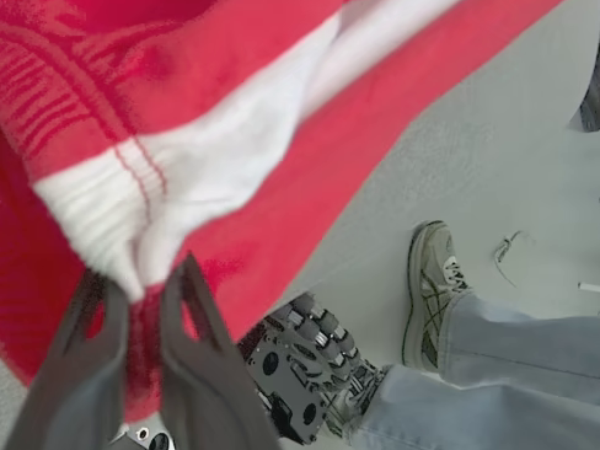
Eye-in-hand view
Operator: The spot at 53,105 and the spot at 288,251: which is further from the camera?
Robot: the spot at 288,251
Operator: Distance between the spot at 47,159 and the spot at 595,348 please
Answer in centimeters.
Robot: approximately 96.4cm
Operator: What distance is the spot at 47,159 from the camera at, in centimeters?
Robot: approximately 8.8cm
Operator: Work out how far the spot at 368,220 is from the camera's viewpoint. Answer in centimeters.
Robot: approximately 35.7cm
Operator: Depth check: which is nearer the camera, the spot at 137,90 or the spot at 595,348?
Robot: the spot at 137,90
